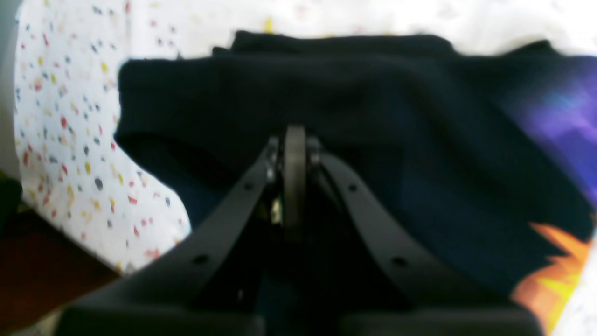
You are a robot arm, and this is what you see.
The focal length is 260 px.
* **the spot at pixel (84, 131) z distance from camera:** 283mm
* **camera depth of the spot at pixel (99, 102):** 265mm
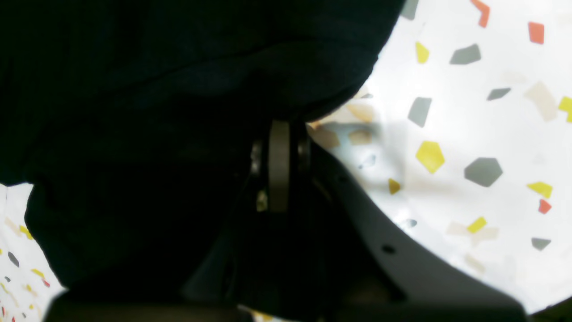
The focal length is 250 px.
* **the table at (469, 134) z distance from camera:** 100mm
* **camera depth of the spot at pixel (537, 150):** 97mm
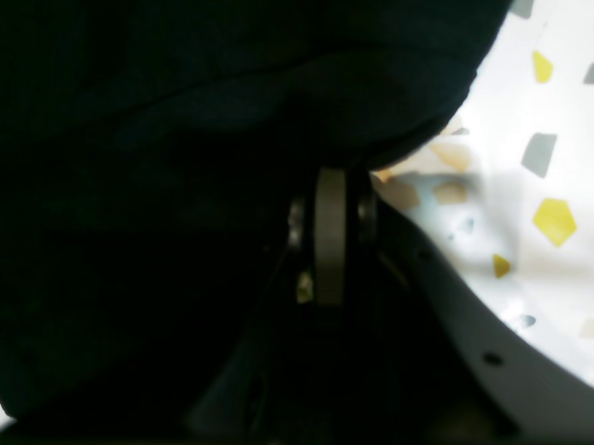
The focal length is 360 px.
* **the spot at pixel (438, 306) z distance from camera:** 65mm
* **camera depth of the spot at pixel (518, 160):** 94mm
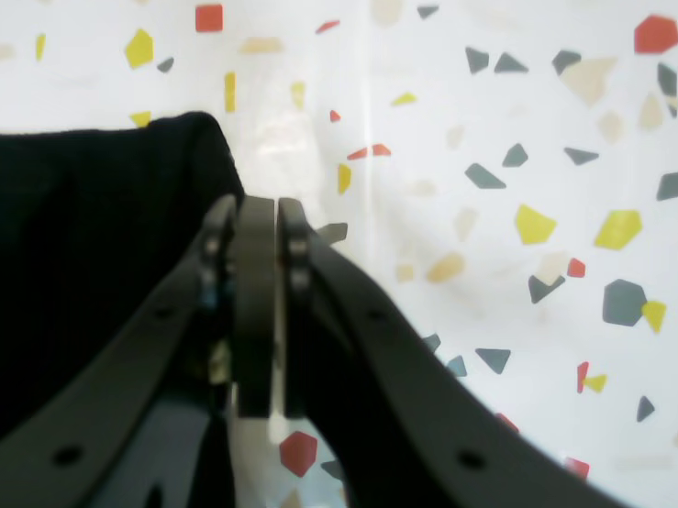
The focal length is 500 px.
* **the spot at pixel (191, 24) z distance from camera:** 165mm
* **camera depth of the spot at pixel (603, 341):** 169mm
